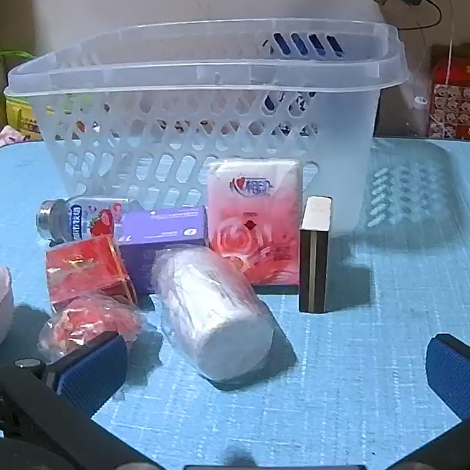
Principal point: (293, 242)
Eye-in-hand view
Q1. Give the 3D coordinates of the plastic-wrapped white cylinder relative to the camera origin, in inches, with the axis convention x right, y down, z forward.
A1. [-1.0, 1.7, 8.1]

